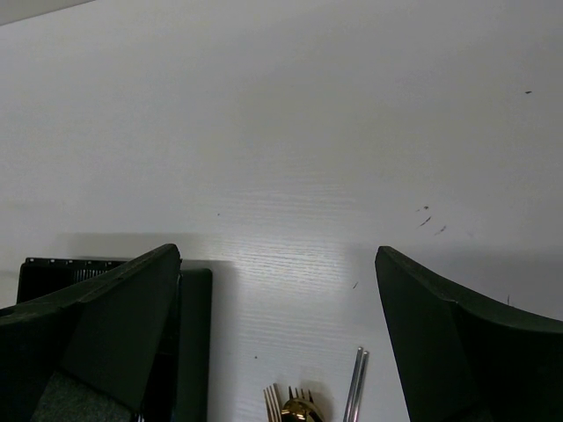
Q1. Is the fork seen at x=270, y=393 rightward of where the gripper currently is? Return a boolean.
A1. false

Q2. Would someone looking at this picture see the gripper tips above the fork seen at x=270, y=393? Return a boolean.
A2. true

